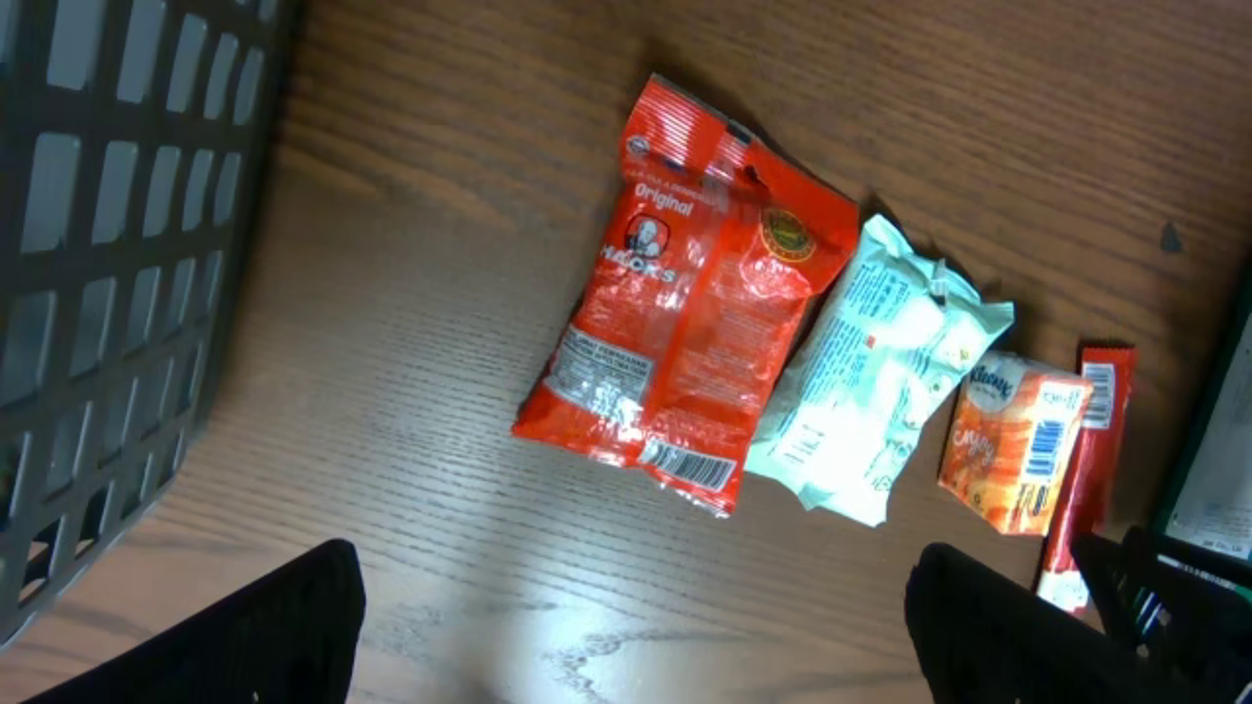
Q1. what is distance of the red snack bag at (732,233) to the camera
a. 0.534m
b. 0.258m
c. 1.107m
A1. b

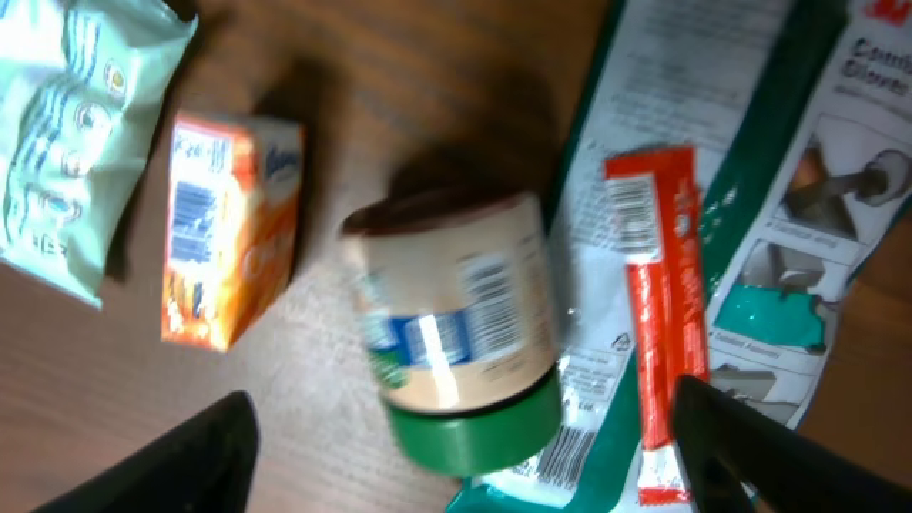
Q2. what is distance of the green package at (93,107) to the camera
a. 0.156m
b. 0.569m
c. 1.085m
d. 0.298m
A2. a

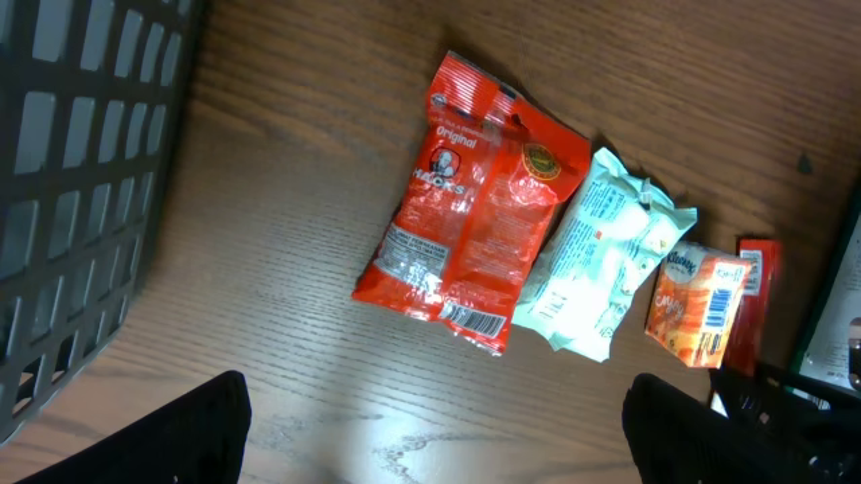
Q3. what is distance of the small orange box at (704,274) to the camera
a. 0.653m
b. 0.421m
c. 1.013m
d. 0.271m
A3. d

